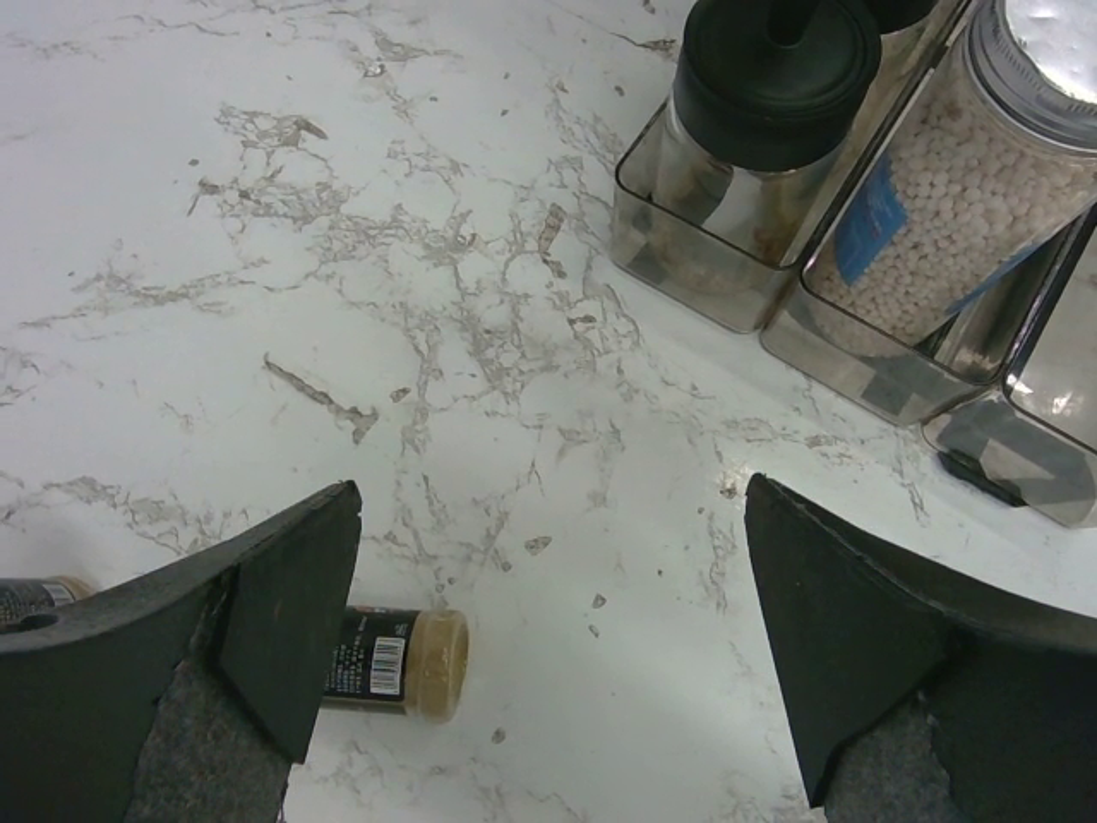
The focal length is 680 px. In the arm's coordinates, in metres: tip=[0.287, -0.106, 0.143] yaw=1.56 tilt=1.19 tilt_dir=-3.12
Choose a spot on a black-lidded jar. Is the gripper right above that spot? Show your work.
Black-lidded jar: pixel (763, 107)
Spot straight below the gripper: (582, 559)
Error right in the image ≈ 0.062 m
Error up in the image ≈ 0.122 m
Image right, in the arm's axes = (cos(yaw), sin(yaw)) = (cos(1.56), sin(1.56)) = (0.011, 1.000)
Image up, in the arm's axes = (-sin(yaw), cos(yaw)) = (-1.000, 0.011)
Move = error right * image right + error up * image up = 0.062 * (0.011, 1.000) + 0.122 * (-1.000, 0.011) = (-0.121, 0.063) m
Goal = tip + move = (0.287, -0.106) + (-0.121, 0.063) = (0.166, -0.043) m
Length of the move = sqrt((-0.121)^2 + 0.063^2) = 0.136 m
Lined up (within 0.02 m)? 0.136 >= 0.02, so no
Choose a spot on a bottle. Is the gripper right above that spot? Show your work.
Bottle: pixel (398, 660)
Spot straight below the gripper: (582, 559)
Error right in the image ≈ -0.063 m
Error up in the image ≈ -0.038 m
Image right, in the arm's axes = (cos(yaw), sin(yaw)) = (cos(1.56), sin(1.56)) = (0.011, 1.000)
Image up, in the arm's axes = (-sin(yaw), cos(yaw)) = (-1.000, 0.011)
Move = error right * image right + error up * image up = -0.063 * (0.011, 1.000) + (-0.038) * (-1.000, 0.011) = (0.037, -0.063) m
Goal = tip + move = (0.287, -0.106) + (0.037, -0.063) = (0.324, -0.169) m
Length of the move = sqrt(0.037^2 + (-0.063)^2) = 0.073 m
Lined up (within 0.02 m)? 0.073 >= 0.02, so no
